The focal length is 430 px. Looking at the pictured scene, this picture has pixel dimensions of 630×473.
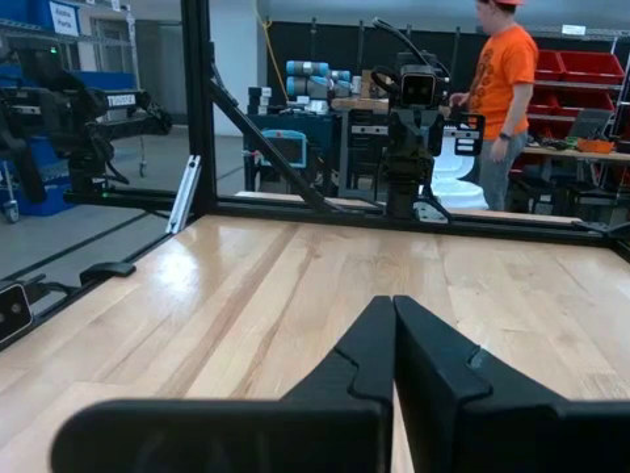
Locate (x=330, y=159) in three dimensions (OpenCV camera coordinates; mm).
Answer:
(106, -507, 2826)

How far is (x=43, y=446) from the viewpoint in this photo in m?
0.299

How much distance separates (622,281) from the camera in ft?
1.851

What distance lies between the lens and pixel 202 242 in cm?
66.8

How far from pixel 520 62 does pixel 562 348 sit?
2.064 metres

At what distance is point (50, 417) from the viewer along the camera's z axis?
324mm

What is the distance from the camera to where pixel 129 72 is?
4229mm

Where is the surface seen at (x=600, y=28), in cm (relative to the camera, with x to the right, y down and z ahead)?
(266.8, -194.8, 375.9)

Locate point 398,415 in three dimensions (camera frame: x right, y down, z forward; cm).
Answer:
(6.5, 13.9, 32.5)

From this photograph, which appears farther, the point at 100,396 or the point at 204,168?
the point at 204,168

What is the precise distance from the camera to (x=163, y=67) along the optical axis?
4.647 metres

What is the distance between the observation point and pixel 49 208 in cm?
343.3

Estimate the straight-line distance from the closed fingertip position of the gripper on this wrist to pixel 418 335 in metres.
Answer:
0.028

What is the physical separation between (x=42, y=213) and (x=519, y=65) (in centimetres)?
344.5

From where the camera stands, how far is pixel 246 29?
476.7cm

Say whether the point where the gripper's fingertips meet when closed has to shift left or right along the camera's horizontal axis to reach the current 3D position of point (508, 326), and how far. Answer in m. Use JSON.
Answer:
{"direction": "right", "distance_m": 0.194}

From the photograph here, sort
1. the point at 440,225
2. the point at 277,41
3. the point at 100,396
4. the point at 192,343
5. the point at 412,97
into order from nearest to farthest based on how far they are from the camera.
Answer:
1. the point at 100,396
2. the point at 192,343
3. the point at 412,97
4. the point at 440,225
5. the point at 277,41

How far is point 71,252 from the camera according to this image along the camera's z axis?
9.031 feet

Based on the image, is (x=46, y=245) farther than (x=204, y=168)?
Yes

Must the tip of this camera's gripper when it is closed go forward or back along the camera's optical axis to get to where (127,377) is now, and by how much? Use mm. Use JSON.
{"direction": "forward", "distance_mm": 259}

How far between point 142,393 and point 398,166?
1.689 feet

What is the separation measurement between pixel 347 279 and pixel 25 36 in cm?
398.3

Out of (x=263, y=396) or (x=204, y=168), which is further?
(x=204, y=168)

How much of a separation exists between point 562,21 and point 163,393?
187.25 inches

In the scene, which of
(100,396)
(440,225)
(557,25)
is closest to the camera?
(100,396)

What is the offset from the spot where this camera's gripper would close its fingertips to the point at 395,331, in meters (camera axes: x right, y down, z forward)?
(-0.003, 0.000, -0.024)

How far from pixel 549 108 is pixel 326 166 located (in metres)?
2.140
